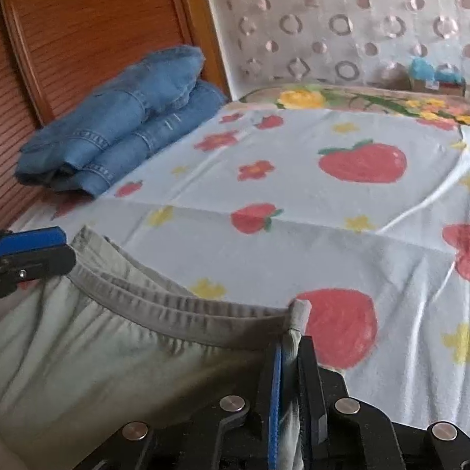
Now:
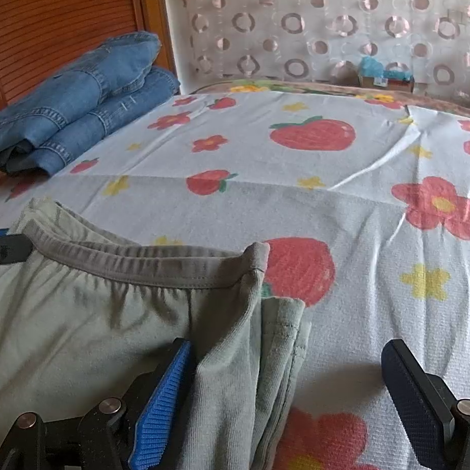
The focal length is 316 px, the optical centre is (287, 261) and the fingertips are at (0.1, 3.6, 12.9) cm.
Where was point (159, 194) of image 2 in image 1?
[203, 230]
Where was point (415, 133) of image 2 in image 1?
[469, 161]
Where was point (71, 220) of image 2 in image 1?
[114, 253]
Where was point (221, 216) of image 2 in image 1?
[265, 260]
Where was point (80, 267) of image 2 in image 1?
[122, 313]
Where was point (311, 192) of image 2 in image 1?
[359, 235]
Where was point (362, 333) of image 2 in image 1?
[397, 400]
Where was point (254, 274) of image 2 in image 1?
[291, 335]
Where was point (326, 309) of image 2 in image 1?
[364, 373]
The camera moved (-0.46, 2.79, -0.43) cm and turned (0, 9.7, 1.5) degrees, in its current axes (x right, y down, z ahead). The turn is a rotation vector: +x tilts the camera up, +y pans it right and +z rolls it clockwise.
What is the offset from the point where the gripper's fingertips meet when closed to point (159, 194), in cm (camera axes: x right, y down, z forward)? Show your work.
Same point in image 1: (203, 230)
Lens distortion: too large to triangulate
Depth by eye ≈ 21.3 cm
Right of the camera ≈ -9.3 cm
Down from the camera ≈ -4.9 cm
From the fingertips = (right, down, depth) - fingertips = (-9.3, -4.9, 21.3) - (0.1, 3.6, 12.9) = (-9.4, -8.5, 8.4) cm
Is that point where the fingertips would close? no
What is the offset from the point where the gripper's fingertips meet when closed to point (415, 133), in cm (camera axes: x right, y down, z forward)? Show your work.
Same point in image 1: (469, 161)
Lens distortion: noticeable, but triangulation still works here
With the camera's turn undone = (469, 161) rotated by (0, -9.7, -1.5) degrees = (401, 165)
Shift in y = 165 - 133 = 32 px
Pixels from centre = 165 - 261 = -96 px
Depth = (focal length * move down - pixels from centre * move ahead) / shift = (316 * 2.79 - (-96) * (-0.43)) / 32 = (881.64 - 41.28) / 32 = 840.36 / 32 = 26.3 cm
Right of the camera ≈ 12.1 cm
Down from the camera ≈ -12.1 cm
From the fingertips = (right, down, depth) - fingertips = (12.1, -12.1, 26.3) - (0.1, 3.6, 12.9) = (12.0, -15.7, 13.4) cm
Is that point where the fingertips would close? no
